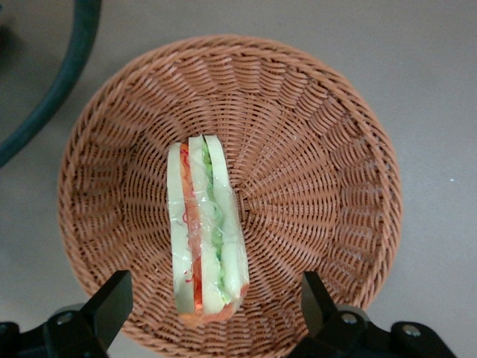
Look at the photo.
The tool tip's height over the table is 13.8 centimeters.
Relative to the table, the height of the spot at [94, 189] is 3.3 centimeters.
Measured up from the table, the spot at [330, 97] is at 4.7 centimeters.
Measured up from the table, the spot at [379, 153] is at 5.7 centimeters.
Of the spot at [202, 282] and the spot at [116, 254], the spot at [116, 254] is lower.
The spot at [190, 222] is 8.9 centimeters above the table.
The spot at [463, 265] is 0.0 centimeters above the table.
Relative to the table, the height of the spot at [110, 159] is 2.3 centimeters.
